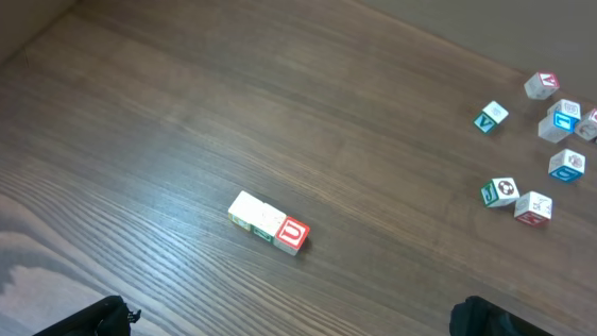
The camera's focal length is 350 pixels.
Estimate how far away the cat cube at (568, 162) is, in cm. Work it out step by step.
Physical size ≈ 4.2 cm
Endpoints: (561, 180), (573, 151)
Apparent size = sqrt((573 - 561)^2 + (180 - 151)^2) = 31 px
Depth = focal length * physical size / apparent size = 350 * 4.2 / 31 = 47.4 cm
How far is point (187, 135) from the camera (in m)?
0.455
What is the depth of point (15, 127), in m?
0.431
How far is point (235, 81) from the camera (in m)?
0.500
